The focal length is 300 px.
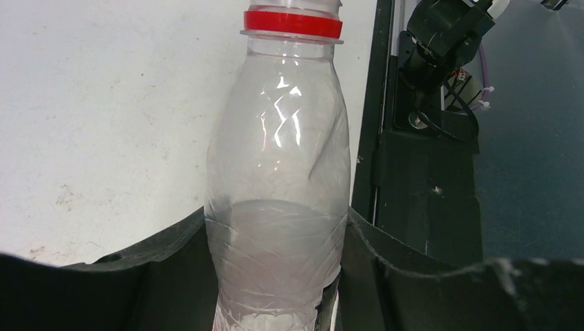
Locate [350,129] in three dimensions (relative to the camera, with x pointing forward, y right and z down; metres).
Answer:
(0.431, 0.087, -0.057)

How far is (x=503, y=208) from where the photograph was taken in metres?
0.393

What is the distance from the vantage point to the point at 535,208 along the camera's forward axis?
39.7cm

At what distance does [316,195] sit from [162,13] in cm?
54.2

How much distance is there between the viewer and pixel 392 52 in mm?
499

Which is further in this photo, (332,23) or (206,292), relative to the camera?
(206,292)

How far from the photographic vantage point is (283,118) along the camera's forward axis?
89 mm

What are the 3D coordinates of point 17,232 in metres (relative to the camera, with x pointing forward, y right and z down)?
(0.346, -0.321, 0.074)

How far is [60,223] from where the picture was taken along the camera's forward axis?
35.3 centimetres

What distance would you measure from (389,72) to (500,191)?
9.32 inches

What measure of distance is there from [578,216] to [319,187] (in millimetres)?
490

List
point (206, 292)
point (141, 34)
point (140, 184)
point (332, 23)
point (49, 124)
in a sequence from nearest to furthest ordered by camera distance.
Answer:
point (332, 23), point (206, 292), point (140, 184), point (49, 124), point (141, 34)

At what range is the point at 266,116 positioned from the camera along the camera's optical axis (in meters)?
0.089

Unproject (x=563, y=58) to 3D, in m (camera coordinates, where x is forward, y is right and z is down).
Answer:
(0.516, 0.479, -0.194)

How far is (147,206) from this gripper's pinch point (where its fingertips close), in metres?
0.279

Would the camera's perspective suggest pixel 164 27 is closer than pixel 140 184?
No

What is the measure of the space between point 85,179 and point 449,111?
0.516m

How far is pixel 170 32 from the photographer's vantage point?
1.595 feet

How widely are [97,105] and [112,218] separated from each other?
6.88 inches

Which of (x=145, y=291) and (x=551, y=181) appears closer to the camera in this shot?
(x=145, y=291)

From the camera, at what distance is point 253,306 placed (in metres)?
0.103

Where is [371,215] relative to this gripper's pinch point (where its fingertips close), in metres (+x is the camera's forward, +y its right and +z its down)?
(0.233, 0.109, 0.042)

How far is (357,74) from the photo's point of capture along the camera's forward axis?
475mm

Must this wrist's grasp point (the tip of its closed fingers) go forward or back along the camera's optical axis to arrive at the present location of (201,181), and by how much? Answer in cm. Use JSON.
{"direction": "forward", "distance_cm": 23.6}

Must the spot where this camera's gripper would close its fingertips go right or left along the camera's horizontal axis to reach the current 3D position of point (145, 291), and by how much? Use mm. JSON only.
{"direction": "left", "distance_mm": 25}

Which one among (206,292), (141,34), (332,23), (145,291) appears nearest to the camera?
(145,291)

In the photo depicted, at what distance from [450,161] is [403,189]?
8.4cm
